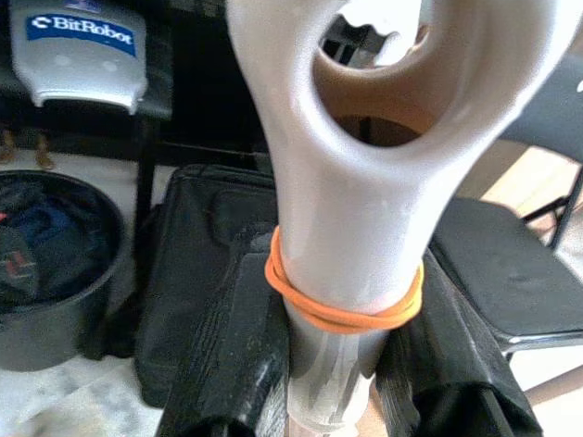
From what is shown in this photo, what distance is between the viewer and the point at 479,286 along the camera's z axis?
65.9 centimetres

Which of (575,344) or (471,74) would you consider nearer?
(471,74)

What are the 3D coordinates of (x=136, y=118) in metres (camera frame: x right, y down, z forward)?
(-0.235, -0.153, 0.573)

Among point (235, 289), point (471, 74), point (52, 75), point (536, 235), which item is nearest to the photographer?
point (471, 74)

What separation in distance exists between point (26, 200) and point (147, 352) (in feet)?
1.03

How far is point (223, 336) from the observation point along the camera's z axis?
5.8 cm

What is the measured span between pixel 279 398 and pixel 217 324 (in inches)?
0.62

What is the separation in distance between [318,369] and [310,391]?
0.01 m

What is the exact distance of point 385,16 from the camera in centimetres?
58.6

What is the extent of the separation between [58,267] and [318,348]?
62.0cm

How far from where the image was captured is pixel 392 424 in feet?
0.22

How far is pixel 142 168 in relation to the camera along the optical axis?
700 millimetres

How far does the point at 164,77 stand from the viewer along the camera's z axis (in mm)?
613

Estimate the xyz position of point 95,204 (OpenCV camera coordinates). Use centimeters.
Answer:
(-33.9, -2.5, 65.4)

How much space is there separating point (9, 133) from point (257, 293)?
3.533 feet

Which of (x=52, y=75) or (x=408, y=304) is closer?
(x=408, y=304)

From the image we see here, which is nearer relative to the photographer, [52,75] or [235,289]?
[235,289]

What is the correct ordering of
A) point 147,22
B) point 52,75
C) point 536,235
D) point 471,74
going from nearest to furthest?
point 471,74, point 52,75, point 147,22, point 536,235

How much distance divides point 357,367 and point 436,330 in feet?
0.06

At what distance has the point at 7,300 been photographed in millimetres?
520

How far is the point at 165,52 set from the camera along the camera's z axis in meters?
0.65

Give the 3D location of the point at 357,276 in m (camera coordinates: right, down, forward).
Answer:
(0.010, 0.008, 0.055)

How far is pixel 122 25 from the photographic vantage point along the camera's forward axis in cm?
58.9
